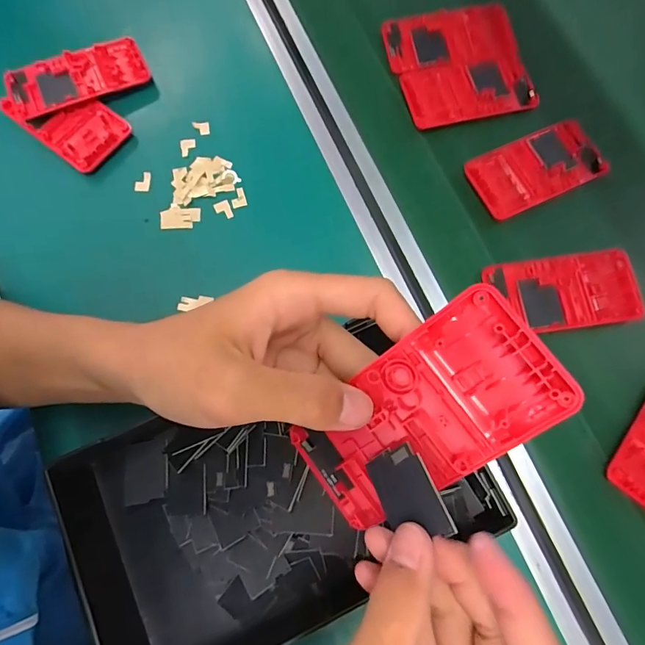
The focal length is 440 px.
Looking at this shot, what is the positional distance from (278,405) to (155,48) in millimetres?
581

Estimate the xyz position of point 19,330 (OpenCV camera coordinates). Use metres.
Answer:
(-0.179, 0.005, 0.258)

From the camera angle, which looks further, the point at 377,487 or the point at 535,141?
the point at 535,141

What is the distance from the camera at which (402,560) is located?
0.562 feet

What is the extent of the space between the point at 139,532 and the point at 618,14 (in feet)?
2.630

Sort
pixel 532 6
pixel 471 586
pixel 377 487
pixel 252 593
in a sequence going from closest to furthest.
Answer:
pixel 471 586 < pixel 377 487 < pixel 252 593 < pixel 532 6

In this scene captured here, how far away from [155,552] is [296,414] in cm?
22.4

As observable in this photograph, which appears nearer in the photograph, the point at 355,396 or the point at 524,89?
the point at 355,396

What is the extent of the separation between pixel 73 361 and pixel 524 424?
21.5cm

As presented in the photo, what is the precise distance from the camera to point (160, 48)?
565mm

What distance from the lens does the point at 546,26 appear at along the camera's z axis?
62.6 centimetres

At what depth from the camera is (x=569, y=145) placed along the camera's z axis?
1.299 ft

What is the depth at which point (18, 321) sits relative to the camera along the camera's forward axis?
0.864 ft

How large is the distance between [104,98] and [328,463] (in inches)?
15.44

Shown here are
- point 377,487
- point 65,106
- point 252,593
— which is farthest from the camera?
point 65,106

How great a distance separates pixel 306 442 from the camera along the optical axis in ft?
0.713

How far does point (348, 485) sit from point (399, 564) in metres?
0.049

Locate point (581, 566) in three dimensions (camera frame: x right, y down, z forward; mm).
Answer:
(196, 184, 331)

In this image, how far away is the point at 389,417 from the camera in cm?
19.4

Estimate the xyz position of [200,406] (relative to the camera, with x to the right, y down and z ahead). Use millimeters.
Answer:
(-50, 34, 179)

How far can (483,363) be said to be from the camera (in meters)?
0.184

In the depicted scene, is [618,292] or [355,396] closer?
[355,396]

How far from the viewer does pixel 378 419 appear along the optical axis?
19.5 centimetres
